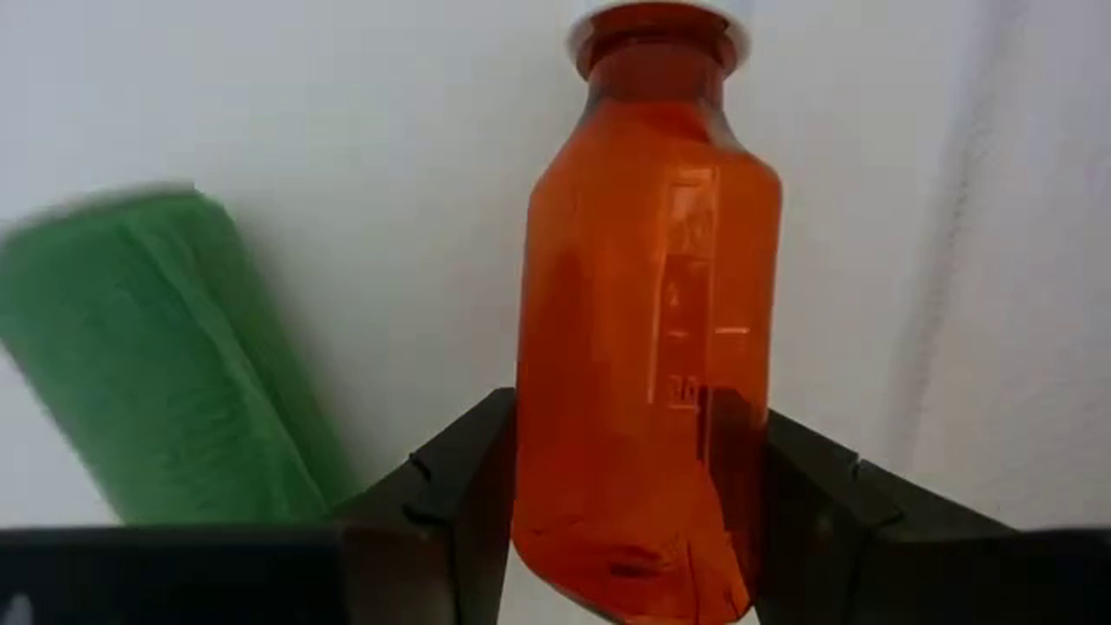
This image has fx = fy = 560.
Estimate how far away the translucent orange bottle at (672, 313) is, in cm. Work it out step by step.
Physical size ≈ 3.7 cm
Edge pixels: (522, 305), (771, 319)
Apparent size = √((771 - 522)² + (319 - 305)²) = 249 px
Depth = focal length × physical size / apparent size = 560 × 3.7 / 249 = 8.3 cm
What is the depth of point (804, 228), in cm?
15.2
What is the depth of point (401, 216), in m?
0.138
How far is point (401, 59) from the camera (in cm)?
13.3
